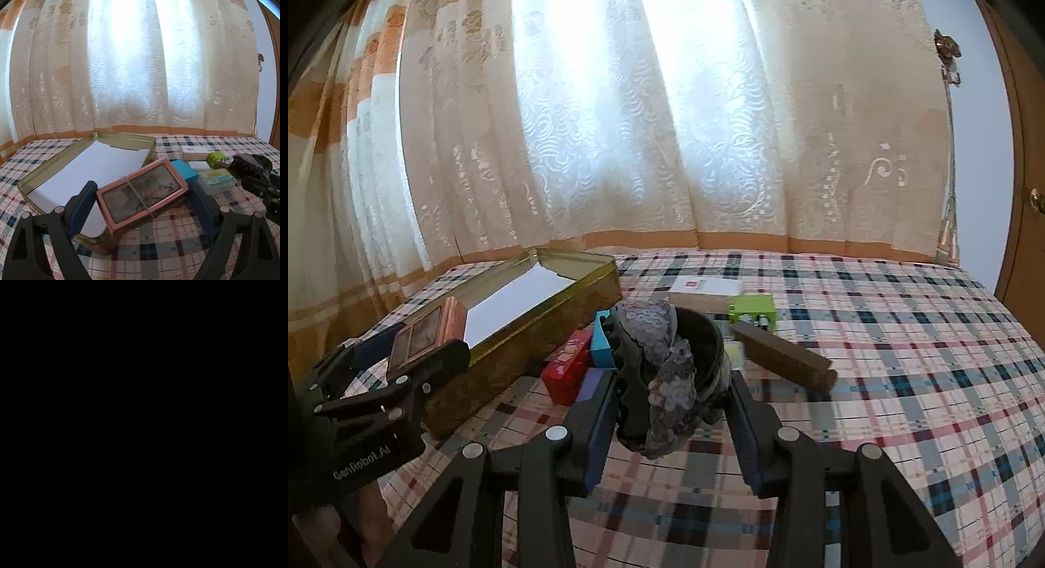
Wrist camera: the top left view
camera to the point at (157, 257) distance pls
A rough figure will do. The point at (157, 257) lies at roughly 111 millimetres from the camera.
camera to the open gold tin near (44, 170) distance pls
A rough figure will do. The open gold tin near (44, 170) lies at roughly 221 millimetres from the camera.
camera to the blue box near (183, 171) distance pls
A rough figure will do. The blue box near (183, 171) lies at roughly 236 millimetres from the camera.
camera to the green label near (217, 177) distance pls
A rough figure will do. The green label near (217, 177) lies at roughly 218 millimetres from the camera.
